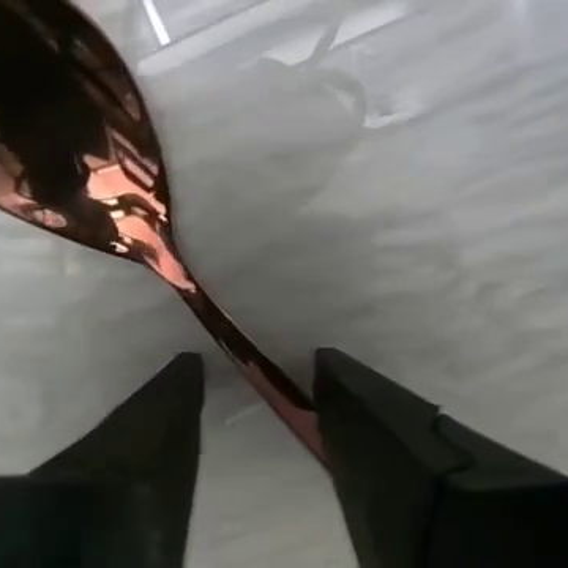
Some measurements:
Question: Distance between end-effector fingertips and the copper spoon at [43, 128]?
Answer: The gap is 6.4 cm.

